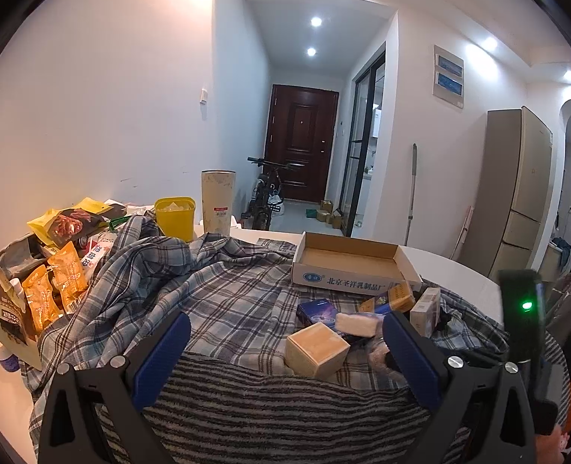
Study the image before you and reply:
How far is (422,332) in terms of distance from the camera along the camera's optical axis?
237mm

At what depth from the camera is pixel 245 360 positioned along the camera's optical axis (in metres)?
0.233

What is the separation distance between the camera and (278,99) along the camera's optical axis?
3775mm

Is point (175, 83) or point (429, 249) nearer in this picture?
point (175, 83)

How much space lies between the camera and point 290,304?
1.144ft

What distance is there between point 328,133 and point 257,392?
4.346m

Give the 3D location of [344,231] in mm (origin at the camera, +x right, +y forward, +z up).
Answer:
(765, 2929, 9)

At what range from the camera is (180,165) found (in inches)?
44.58

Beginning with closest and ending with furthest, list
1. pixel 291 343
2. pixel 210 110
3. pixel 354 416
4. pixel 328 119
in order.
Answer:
pixel 354 416, pixel 291 343, pixel 210 110, pixel 328 119

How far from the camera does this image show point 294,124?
12.892 ft

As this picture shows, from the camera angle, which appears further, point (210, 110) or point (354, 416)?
point (210, 110)

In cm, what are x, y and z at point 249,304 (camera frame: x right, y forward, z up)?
(-5.6, 34.1, -11.1)

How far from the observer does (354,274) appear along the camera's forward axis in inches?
14.59

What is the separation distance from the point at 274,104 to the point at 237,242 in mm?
4079

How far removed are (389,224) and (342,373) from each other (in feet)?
5.272

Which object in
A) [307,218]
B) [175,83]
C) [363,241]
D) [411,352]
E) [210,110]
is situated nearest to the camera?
[411,352]

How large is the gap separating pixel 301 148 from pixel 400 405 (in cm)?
428.5

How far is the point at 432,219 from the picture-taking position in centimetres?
160.4

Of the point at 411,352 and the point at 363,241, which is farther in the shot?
the point at 363,241

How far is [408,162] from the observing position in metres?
1.483

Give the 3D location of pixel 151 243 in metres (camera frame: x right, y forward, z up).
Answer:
(-0.195, 0.295, -0.014)

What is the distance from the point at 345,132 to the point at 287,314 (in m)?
3.518

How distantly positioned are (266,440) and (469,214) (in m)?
2.186
